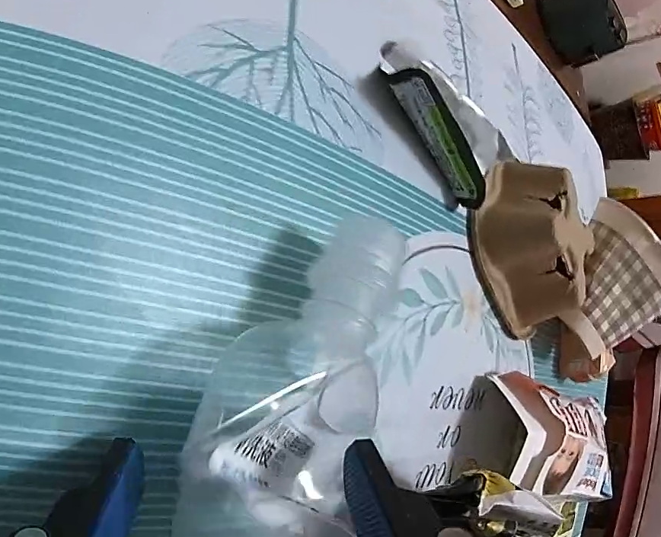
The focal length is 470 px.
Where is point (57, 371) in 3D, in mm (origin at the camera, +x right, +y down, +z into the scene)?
(-72, 26, 108)

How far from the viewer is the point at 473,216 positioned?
0.241 m

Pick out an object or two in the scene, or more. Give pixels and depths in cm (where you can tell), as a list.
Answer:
- clear plastic bottle [289,454]
- wrapper [502,503]: 15.2 cm

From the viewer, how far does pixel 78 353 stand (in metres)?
0.113

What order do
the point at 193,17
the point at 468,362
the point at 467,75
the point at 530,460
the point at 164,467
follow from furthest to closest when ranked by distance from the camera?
1. the point at 467,75
2. the point at 468,362
3. the point at 530,460
4. the point at 193,17
5. the point at 164,467

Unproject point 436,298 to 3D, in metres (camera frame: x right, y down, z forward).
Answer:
(0.051, 0.013, 0.221)

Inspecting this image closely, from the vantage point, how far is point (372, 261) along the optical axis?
5.32 inches

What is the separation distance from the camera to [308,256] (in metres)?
0.171

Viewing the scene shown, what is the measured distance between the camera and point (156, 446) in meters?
0.124

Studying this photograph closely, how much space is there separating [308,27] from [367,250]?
11.2cm

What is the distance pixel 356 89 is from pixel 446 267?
0.309ft

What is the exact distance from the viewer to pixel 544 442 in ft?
0.689

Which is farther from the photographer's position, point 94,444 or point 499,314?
point 499,314

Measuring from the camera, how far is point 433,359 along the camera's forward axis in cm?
21.7

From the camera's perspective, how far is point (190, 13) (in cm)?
14.8

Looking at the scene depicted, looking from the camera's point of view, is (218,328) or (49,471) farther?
(218,328)

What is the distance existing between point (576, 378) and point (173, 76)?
1.042 feet

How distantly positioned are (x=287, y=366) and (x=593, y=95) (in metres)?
2.206
